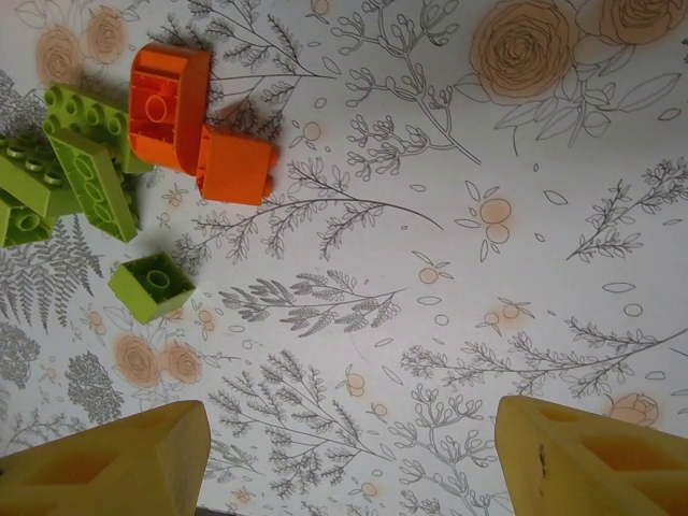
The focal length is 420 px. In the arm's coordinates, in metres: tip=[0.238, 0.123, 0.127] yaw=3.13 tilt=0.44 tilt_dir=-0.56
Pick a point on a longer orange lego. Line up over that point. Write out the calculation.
Longer orange lego: pixel (170, 75)
Going straight down, the gripper lands at: (441, 284)
Offset right in the image ≈ -0.128 m
Offset up in the image ≈ 0.100 m
Image right, in the arm's axes = (cos(yaw), sin(yaw)) = (cos(3.13), sin(3.13)) = (-1.000, 0.012)
Image up, in the arm's axes = (-sin(yaw), cos(yaw)) = (-0.012, -1.000)
Move = offset right × image right + offset up × image up = -0.128 × (-1.000, 0.012) + 0.100 × (-0.012, -1.000) = (0.127, -0.102) m
New position = tip + move = (0.238, 0.123) + (0.127, -0.102) = (0.365, 0.021) m
Distance to move = √(0.127² + (-0.102)²) = 0.163 m
Lined up already (within 0.02 m)? 0.163 ≥ 0.02, so no
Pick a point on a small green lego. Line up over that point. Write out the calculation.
Small green lego: pixel (148, 284)
Going straight down, the gripper lands at: (441, 284)
Offset right in the image ≈ -0.156 m
Offset up in the image ≈ -0.007 m
Image right, in the arm's axes = (cos(yaw), sin(yaw)) = (cos(3.13), sin(3.13)) = (-1.000, 0.012)
Image up, in the arm's axes = (-sin(yaw), cos(yaw)) = (-0.012, -1.000)
Move = offset right × image right + offset up × image up = -0.156 × (-1.000, 0.012) + (-0.007) × (-0.012, -1.000) = (0.156, 0.005) m
New position = tip + move = (0.238, 0.123) + (0.156, 0.005) = (0.394, 0.128) m
Distance to move = √(0.156² + 0.005²) = 0.156 m
Lined up already (within 0.02 m)? 0.156 ≥ 0.02, so no
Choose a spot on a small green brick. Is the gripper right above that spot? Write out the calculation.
Small green brick: pixel (32, 176)
Going straight down, the gripper lands at: (441, 284)
Offset right in the image ≈ -0.227 m
Offset up in the image ≈ 0.052 m
Image right, in the arm's axes = (cos(yaw), sin(yaw)) = (cos(3.13), sin(3.13)) = (-1.000, 0.012)
Image up, in the arm's axes = (-sin(yaw), cos(yaw)) = (-0.012, -1.000)
Move = offset right × image right + offset up × image up = -0.227 × (-1.000, 0.012) + 0.052 × (-0.012, -1.000) = (0.226, -0.055) m
New position = tip + move = (0.238, 0.123) + (0.226, -0.055) = (0.464, 0.068) m
Distance to move = √(0.226² + (-0.055)²) = 0.233 m
Lined up (within 0.02 m)? 0.233 ≥ 0.02, so no
